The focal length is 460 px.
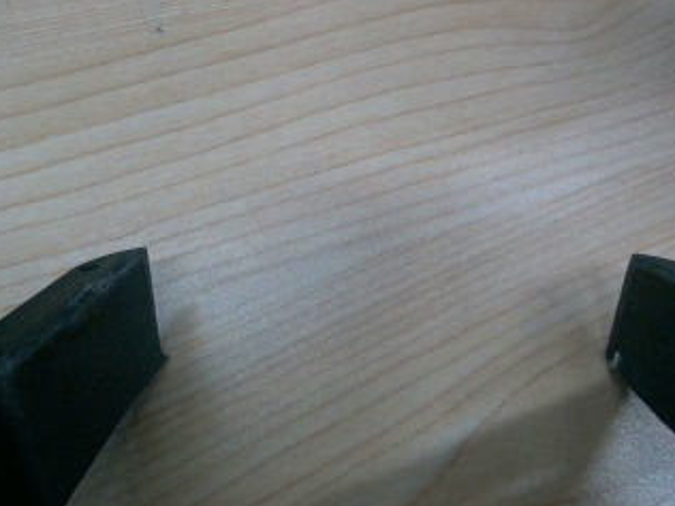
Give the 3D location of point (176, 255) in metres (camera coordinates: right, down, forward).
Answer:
(-0.038, 0.001, 0.108)

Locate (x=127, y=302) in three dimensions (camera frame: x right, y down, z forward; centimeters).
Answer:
(-3.5, 0.8, 7.6)

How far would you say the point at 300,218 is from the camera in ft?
0.368

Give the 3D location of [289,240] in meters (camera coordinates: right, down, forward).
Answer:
(-0.011, -0.003, 0.110)

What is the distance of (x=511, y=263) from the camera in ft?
0.354

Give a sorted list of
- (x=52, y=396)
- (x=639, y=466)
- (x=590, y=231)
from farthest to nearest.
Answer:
1. (x=590, y=231)
2. (x=639, y=466)
3. (x=52, y=396)

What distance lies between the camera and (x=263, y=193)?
0.377ft

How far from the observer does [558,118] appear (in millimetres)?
124

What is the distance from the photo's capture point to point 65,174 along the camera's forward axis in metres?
0.116

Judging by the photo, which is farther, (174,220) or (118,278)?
(174,220)

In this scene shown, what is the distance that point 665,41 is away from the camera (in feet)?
0.444

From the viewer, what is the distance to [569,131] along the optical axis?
12.3 cm

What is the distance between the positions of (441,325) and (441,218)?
0.027 metres

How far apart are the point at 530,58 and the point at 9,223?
0.145m

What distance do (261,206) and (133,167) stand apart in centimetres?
3.5

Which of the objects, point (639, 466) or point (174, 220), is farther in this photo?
point (174, 220)

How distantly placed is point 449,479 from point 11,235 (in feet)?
0.368

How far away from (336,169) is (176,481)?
3.07 inches

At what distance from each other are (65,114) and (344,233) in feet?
0.272

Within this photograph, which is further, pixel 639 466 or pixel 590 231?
pixel 590 231

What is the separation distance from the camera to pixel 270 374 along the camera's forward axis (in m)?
0.098

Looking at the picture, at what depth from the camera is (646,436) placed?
0.305ft

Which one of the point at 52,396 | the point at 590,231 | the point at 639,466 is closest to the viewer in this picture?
the point at 52,396
